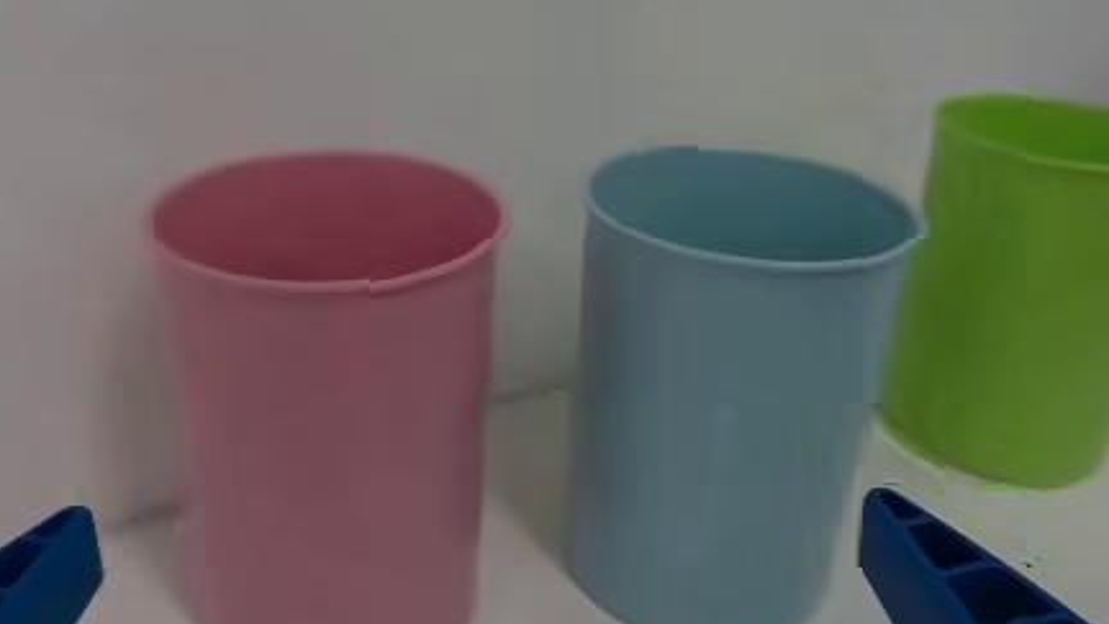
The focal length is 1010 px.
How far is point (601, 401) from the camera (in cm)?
50.8
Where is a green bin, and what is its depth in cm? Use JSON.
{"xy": [1005, 337], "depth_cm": 63.0}
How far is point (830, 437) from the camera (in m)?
0.482
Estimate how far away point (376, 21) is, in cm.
55.5
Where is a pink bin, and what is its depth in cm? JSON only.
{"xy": [332, 360], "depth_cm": 40.9}
